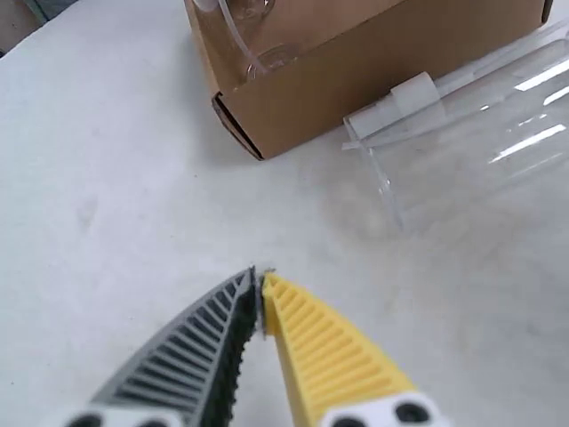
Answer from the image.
Query: Given the point at (446, 146) and the point at (192, 340), return the one closer to the camera.
Result: I'd say the point at (192, 340).
Query: Give me the range from the camera to the point at (380, 413). Measure in mm.
Result: Maybe 78 mm.
Query: i need the depth for the point at (429, 261)
Measure in mm.
Result: I'd say 181 mm.
Query: Distance to the point at (364, 183) exceeds distance to the point at (291, 318) by how much in mm?
Result: The point at (364, 183) is 94 mm farther back.
Query: Tell me how far into the scene the point at (428, 15) sits, measured from the camera. Measure in mm.
Result: The depth is 199 mm.
Query: Let me check the distance from the point at (364, 183) to the point at (429, 261). Measure in mm.
Result: 53 mm or so.
Query: Judging from the image, how far is the point at (446, 146) from the point at (291, 318) in mm?
Result: About 133 mm, straight-line.
